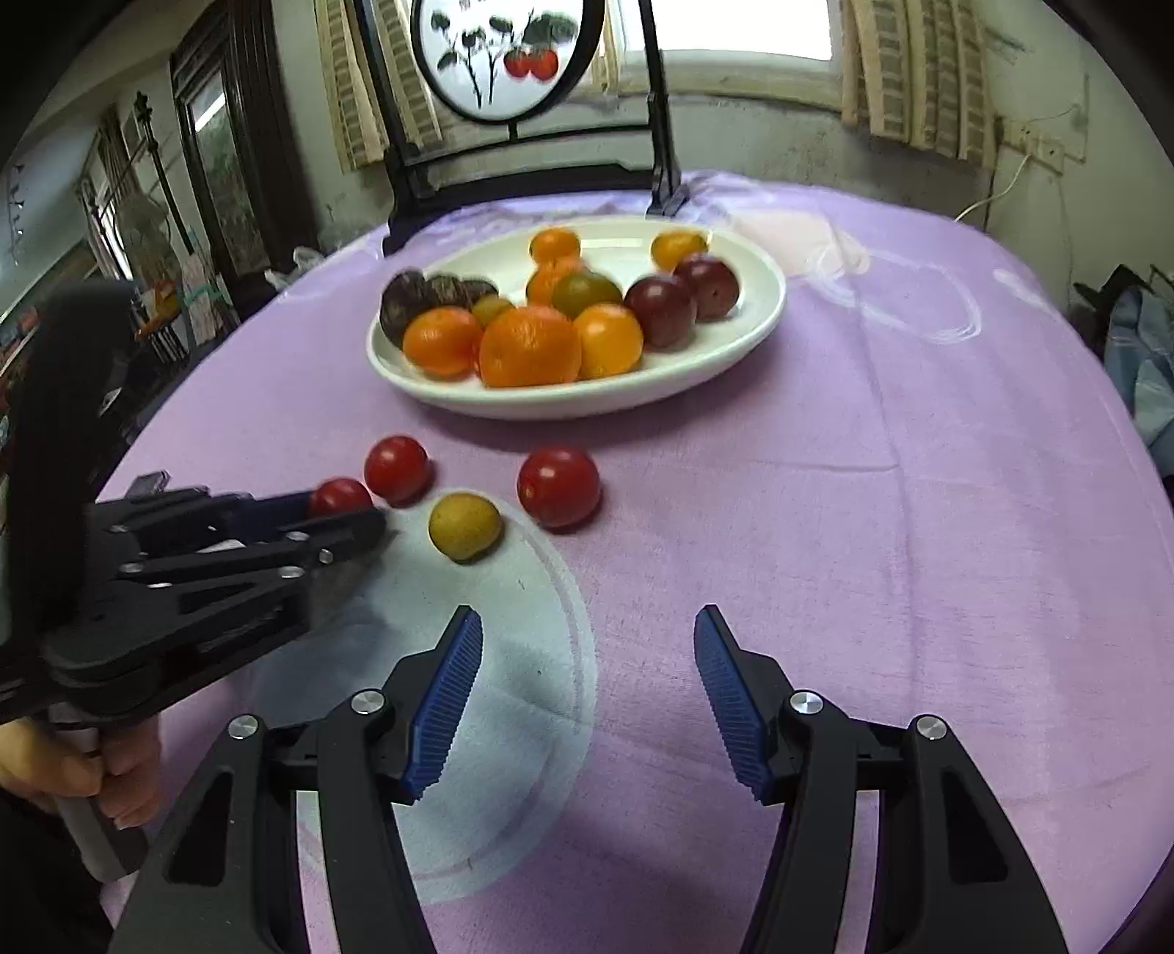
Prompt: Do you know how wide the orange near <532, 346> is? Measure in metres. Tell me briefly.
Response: About 0.043 m, judging by the image.

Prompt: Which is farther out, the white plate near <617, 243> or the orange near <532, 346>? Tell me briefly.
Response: The white plate is deeper.

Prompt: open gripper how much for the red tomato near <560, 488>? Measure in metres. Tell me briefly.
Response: Best guess: 0.031 m.

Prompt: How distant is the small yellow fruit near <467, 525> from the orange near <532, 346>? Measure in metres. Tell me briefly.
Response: I'd say 0.076 m.

